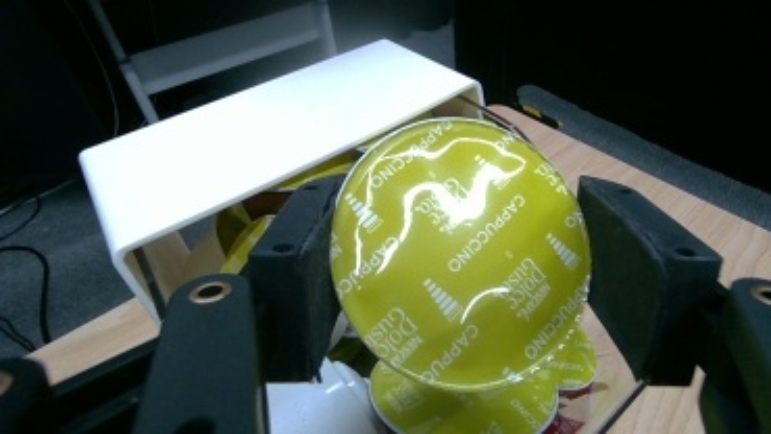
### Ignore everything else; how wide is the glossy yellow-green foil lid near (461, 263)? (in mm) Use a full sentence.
The real-world width of the glossy yellow-green foil lid near (461, 263) is close to 45 mm.

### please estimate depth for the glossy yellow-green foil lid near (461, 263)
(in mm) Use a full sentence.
In this image, the depth of the glossy yellow-green foil lid near (461, 263) is roughly 75 mm.

